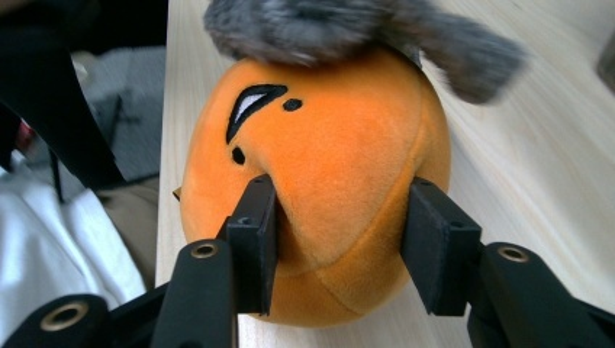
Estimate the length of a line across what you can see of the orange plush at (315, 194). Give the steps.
True span ≈ 8.2 cm
Edges: (315, 68), (315, 325)
Span in the image = 325 − 68 = 257 px
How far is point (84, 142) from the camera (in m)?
0.42
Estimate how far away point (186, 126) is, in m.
0.26
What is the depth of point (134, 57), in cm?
155.3
